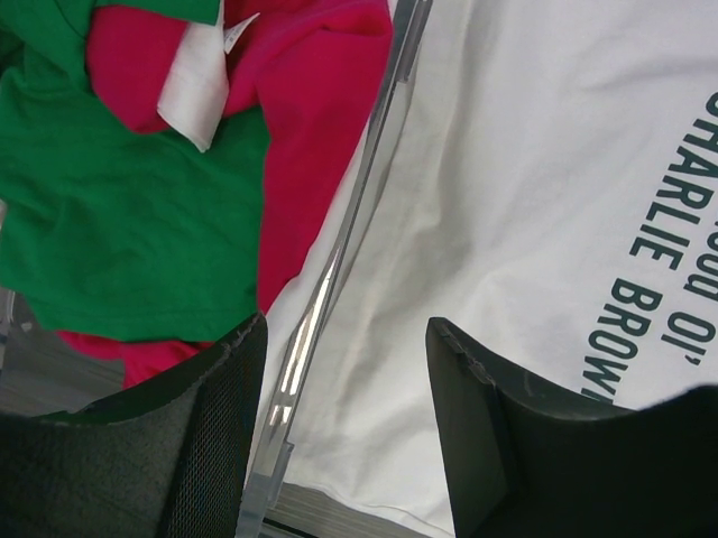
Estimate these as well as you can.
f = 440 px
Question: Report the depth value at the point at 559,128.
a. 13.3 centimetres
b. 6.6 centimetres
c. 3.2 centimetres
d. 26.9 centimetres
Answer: d.

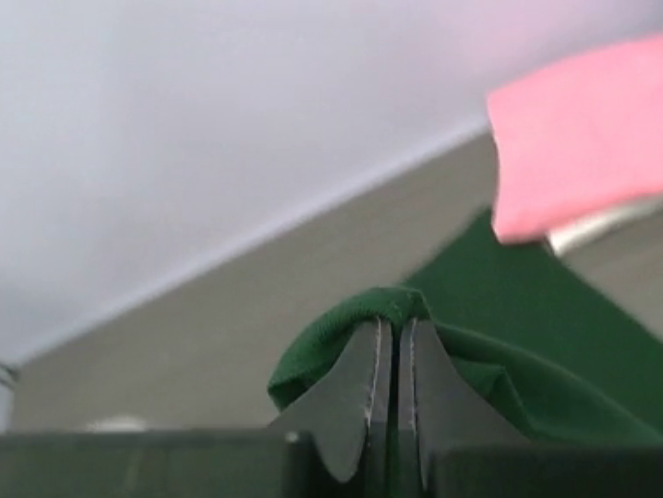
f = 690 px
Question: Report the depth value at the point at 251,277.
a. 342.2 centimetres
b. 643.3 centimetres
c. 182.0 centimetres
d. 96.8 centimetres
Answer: d.

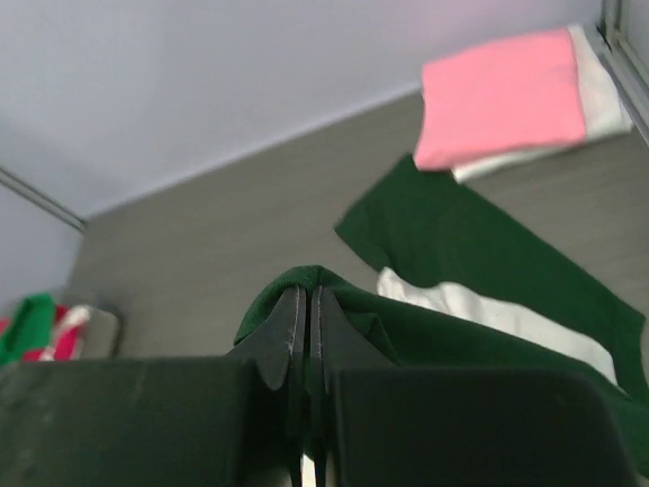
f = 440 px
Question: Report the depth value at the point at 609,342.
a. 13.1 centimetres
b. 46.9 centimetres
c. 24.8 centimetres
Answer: b.

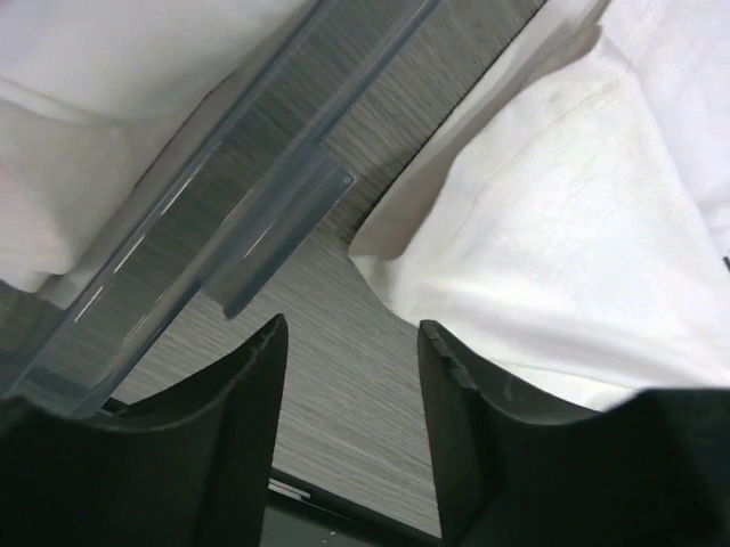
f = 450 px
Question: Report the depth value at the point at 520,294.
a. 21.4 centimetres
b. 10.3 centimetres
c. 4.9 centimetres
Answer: a.

